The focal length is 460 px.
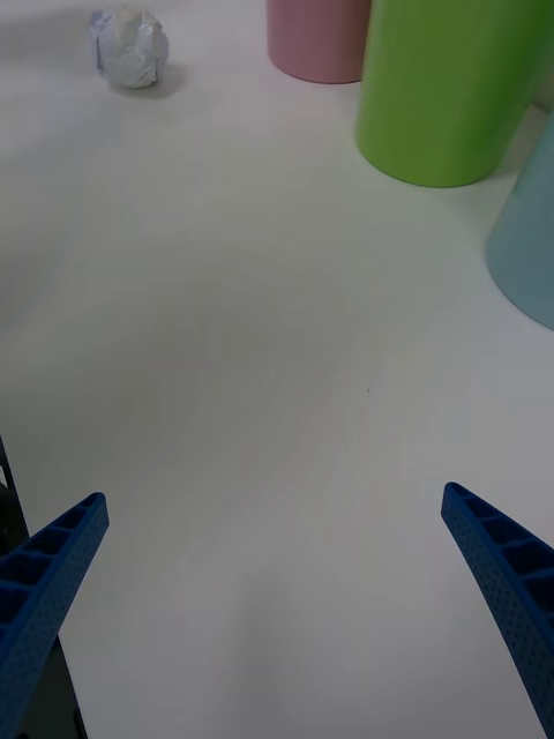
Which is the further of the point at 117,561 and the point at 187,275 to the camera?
the point at 187,275

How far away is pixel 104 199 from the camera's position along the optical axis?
16.20 inches

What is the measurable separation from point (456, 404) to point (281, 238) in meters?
0.197

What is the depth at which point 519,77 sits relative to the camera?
1.089 ft

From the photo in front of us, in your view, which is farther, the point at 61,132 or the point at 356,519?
the point at 61,132

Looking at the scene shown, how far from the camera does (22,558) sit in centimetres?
12.1

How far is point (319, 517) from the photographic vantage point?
0.276 metres

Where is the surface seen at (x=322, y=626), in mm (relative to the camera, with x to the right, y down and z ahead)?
(27, 138, 246)

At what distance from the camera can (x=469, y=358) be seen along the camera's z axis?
13.01 inches

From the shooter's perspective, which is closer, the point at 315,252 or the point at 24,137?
the point at 315,252

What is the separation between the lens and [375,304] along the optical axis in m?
0.353

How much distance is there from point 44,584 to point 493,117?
1.407 feet

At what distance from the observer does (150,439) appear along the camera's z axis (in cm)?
30.0

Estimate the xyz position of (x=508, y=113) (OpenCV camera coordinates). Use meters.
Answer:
(0.191, -0.210, 0.363)

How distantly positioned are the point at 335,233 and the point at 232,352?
14.8cm

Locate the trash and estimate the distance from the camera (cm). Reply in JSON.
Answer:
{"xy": [130, 47], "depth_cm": 45.5}

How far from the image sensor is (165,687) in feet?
0.757

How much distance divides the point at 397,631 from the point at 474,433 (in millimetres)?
134
